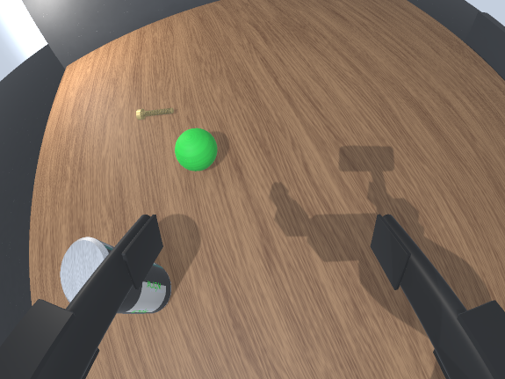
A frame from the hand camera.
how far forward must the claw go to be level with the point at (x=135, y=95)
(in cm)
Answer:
35.6 centimetres
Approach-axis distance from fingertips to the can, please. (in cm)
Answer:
2.8 centimetres
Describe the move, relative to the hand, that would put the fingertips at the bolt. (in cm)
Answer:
21.3 centimetres left, 3.4 centimetres up, 29.5 centimetres forward
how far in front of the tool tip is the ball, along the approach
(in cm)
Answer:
18.4 centimetres
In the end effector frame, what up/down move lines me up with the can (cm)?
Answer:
5.5 centimetres down
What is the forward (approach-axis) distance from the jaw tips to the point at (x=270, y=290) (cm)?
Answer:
9.9 centimetres
